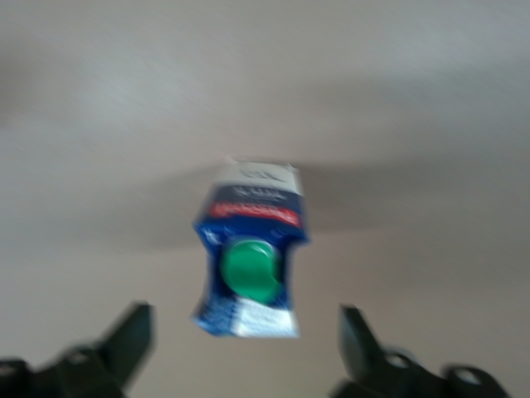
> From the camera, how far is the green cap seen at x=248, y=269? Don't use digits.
eighteen centimetres
